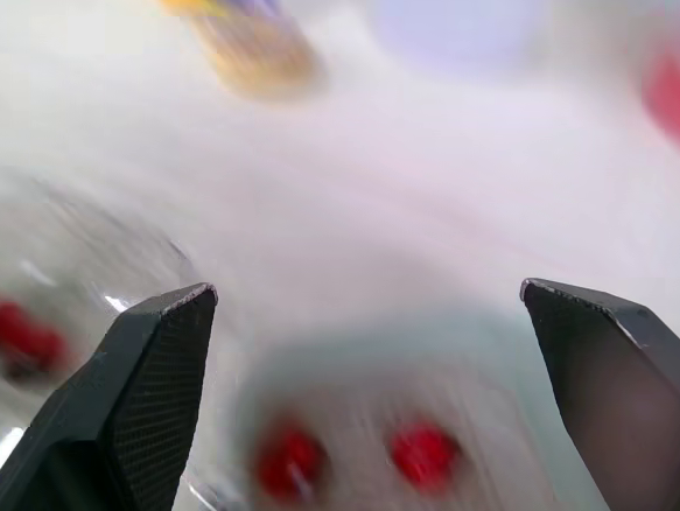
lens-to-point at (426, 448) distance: 0.24 metres
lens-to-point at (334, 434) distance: 0.24 metres
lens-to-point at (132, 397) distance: 0.06 metres
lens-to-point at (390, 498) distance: 0.22 metres
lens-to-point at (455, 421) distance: 0.25 metres
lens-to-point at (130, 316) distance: 0.07 metres
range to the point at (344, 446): 0.24 metres
